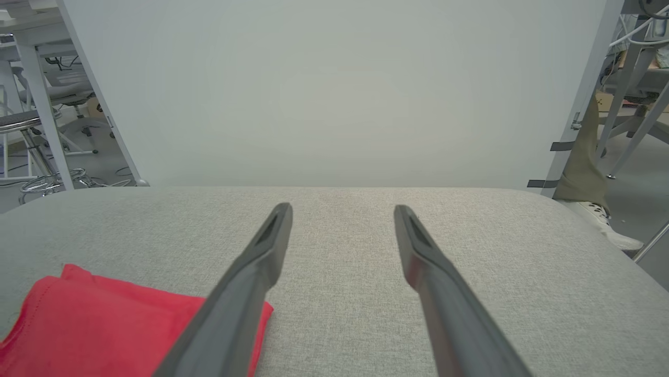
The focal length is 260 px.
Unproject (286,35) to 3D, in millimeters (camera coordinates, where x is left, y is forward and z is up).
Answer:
(102, 547, 328)

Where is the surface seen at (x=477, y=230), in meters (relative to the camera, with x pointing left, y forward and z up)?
(-0.192, 0.339, -0.057)

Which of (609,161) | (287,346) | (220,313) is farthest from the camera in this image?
(609,161)

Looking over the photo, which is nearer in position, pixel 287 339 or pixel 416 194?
pixel 287 339

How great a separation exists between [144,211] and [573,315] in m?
0.57

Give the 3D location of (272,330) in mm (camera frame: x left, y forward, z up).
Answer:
(55, 229, -128)

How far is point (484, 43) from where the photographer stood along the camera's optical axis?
0.49 meters

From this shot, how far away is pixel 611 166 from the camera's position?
137.9cm

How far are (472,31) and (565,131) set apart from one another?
298 mm

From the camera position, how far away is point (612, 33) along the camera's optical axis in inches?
17.07

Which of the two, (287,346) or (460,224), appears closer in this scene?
(287,346)

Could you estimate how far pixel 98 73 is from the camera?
684 millimetres

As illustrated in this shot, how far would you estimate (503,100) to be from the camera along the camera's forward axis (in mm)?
529

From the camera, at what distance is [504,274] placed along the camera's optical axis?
27.3cm

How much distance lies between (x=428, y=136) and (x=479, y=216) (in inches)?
10.98

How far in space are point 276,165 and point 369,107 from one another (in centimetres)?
30.1

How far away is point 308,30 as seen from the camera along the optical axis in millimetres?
534

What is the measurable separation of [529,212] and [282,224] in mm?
428

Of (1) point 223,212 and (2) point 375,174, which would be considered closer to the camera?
(1) point 223,212

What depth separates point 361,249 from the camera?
1.024ft

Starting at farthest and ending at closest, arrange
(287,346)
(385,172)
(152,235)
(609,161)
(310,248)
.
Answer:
1. (609,161)
2. (385,172)
3. (152,235)
4. (310,248)
5. (287,346)

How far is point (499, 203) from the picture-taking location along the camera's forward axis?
1.329 feet

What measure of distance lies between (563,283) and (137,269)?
476mm
